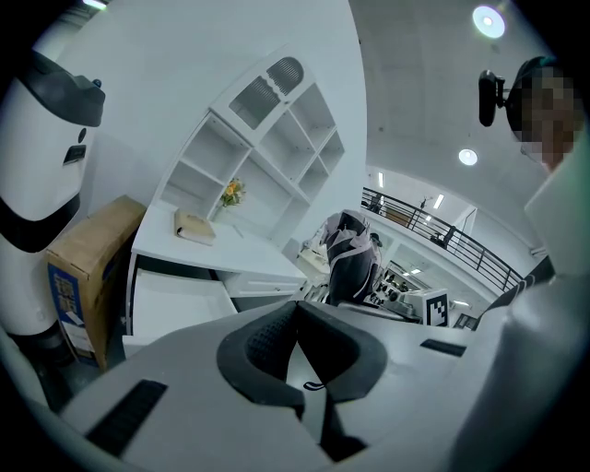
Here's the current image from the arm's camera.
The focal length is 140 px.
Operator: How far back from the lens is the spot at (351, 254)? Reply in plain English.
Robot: That's 0.207 meters.
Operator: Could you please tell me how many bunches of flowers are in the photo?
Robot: There is one bunch of flowers.
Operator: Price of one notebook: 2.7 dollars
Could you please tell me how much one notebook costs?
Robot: One notebook costs 2.7 dollars.
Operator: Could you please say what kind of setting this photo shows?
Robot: A bright indoor space with white furniture
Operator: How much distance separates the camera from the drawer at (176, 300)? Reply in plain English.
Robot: The camera is 0.415 meters from the drawer at (176, 300).
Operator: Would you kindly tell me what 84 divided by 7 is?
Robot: 84 divided by 7 is 12.
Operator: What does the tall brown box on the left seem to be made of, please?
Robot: It seems to be made of cardboard.
